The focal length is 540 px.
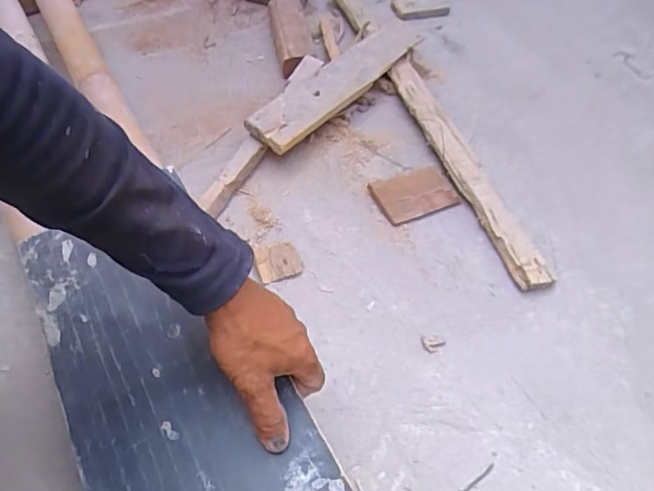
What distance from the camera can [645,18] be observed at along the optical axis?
111.8cm

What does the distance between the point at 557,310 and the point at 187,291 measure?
529 millimetres

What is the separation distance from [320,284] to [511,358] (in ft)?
0.81

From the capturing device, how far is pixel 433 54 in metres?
1.03

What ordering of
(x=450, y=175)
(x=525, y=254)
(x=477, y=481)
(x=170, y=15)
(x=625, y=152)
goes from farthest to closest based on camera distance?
(x=170, y=15), (x=625, y=152), (x=450, y=175), (x=525, y=254), (x=477, y=481)

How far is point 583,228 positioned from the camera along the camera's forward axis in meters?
0.83

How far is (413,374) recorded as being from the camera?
0.66 m

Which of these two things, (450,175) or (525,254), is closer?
(525,254)

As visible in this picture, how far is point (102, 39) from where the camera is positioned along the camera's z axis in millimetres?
988

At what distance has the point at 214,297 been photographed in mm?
384

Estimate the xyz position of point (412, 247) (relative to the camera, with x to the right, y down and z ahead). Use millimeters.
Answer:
(116, 1, 774)

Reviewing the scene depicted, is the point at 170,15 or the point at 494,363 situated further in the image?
the point at 170,15

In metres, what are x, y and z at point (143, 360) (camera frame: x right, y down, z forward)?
(-0.177, 0.111, 0.500)

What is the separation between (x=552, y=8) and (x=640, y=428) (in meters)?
0.84

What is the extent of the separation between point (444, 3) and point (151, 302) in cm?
89.4

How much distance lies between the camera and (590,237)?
82.3cm

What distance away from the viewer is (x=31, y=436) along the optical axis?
57.6 cm

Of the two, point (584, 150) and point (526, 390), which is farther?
point (584, 150)

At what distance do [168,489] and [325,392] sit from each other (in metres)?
0.24

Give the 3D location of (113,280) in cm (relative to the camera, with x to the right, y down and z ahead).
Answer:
(-22.8, 3.7, 54.9)

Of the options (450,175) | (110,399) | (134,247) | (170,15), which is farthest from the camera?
(170,15)

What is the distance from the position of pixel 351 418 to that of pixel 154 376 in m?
0.24

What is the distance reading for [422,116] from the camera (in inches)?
34.42
